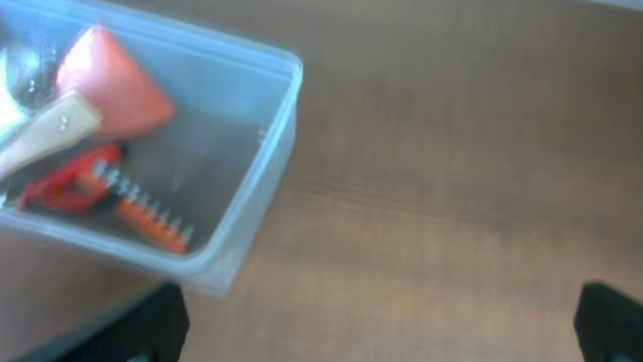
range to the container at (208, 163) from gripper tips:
33.8 cm
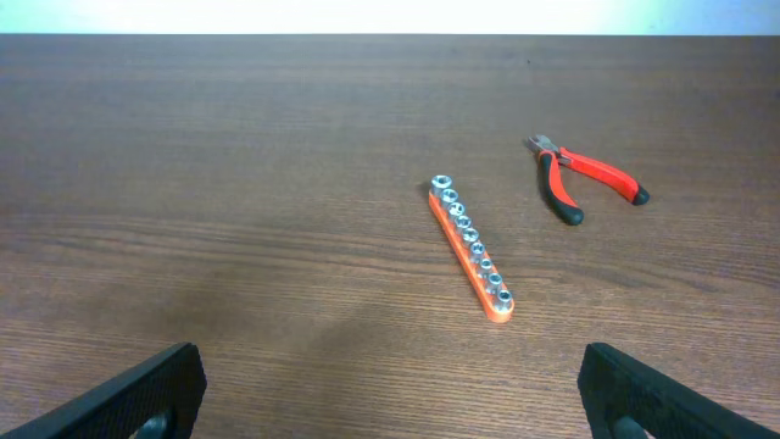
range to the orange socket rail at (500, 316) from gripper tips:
16.4 cm
